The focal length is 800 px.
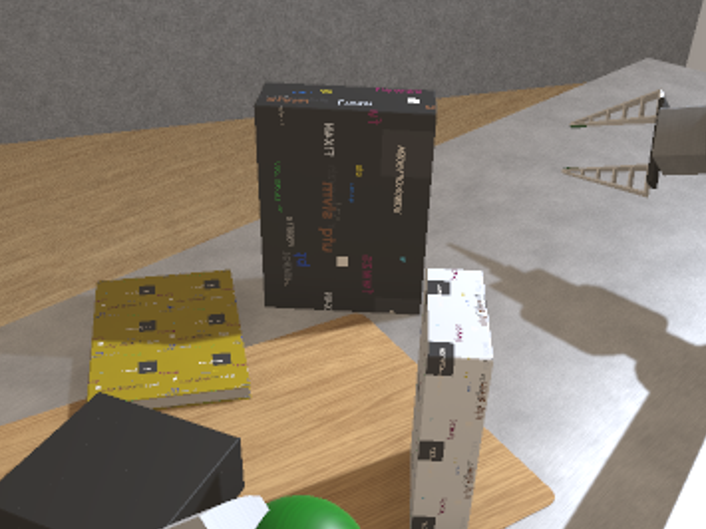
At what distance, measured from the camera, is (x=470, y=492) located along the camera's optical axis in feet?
1.613

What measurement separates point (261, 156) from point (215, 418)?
225 millimetres

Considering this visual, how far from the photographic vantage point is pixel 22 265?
8.679ft

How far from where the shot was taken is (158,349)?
688 millimetres

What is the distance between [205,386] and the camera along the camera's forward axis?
64.6cm

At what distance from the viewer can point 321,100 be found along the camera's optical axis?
0.686 m

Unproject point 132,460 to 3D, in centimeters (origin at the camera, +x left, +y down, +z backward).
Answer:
(14.6, 12.9, -52.1)

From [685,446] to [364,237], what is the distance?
322mm

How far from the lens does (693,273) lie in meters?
0.846

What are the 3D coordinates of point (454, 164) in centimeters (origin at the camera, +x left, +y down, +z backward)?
(-13.5, -13.3, -107.8)

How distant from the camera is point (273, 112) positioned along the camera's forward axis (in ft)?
2.211

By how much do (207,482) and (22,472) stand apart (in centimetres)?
11.9

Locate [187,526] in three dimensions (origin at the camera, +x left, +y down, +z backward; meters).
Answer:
(0.063, 0.100, -0.300)

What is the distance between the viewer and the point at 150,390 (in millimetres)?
640

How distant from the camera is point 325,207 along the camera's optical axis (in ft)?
2.345
